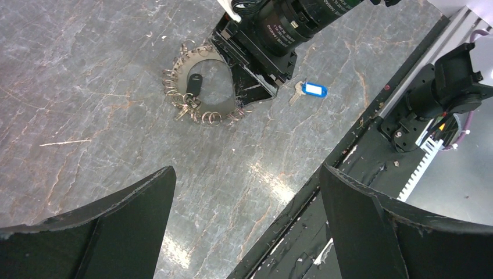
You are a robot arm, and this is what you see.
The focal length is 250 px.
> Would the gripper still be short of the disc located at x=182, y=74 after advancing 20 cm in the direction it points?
Yep
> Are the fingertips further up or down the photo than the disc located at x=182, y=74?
Down
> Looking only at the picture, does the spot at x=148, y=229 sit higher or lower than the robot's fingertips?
Lower
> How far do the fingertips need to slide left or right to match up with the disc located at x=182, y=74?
Left: 11.3 cm
